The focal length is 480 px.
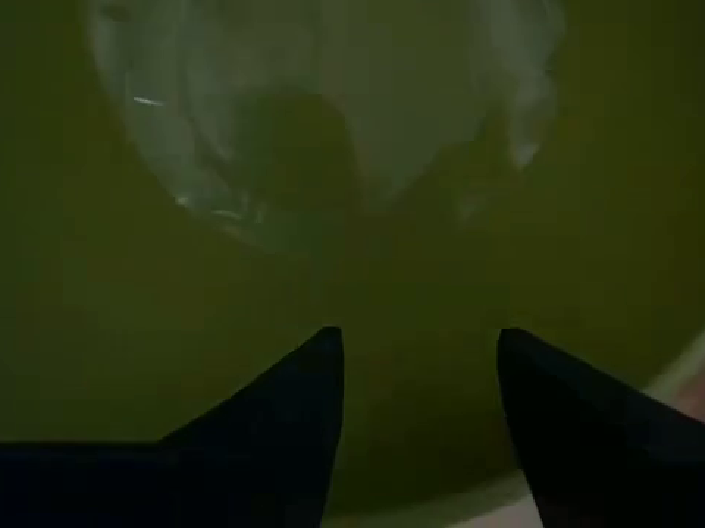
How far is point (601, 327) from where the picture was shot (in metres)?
0.11

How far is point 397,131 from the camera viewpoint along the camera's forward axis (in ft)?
0.52

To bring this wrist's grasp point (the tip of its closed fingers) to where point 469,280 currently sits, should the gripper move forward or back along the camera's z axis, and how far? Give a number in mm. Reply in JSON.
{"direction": "forward", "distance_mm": 31}

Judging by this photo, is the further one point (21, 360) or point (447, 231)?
point (447, 231)

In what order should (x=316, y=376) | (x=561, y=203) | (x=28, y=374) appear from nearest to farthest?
(x=316, y=376)
(x=28, y=374)
(x=561, y=203)

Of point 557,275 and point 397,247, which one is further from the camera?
point 397,247

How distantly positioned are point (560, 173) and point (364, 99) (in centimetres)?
6.7

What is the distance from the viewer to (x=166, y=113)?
0.508 ft

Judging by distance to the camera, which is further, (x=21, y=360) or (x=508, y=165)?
(x=508, y=165)

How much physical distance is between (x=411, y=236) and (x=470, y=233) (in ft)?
0.06

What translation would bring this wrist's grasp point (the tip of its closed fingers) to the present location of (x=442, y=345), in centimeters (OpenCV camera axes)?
(1.0, 0.3, 2.2)

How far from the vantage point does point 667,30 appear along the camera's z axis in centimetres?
12.1

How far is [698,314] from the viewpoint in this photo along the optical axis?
0.319 ft

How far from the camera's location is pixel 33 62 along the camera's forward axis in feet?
0.46

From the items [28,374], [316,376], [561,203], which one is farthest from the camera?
[561,203]

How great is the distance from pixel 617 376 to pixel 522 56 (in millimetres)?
107

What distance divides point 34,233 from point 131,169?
0.03 metres

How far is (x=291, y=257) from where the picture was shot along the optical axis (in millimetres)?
155

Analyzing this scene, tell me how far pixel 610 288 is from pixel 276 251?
0.10m

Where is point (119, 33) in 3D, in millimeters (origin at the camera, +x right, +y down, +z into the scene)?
(-72, -72, 150)

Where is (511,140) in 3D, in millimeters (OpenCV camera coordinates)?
(52, -40, 153)

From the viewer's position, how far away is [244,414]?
66 millimetres

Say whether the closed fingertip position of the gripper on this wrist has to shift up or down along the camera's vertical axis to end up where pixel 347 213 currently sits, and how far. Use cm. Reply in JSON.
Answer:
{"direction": "up", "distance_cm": 3.6}

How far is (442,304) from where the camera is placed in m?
0.14

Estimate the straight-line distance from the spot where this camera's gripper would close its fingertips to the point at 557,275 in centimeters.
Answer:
4.7

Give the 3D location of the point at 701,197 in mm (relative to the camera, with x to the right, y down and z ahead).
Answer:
(83, -16, 109)

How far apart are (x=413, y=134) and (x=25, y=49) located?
4.64 inches
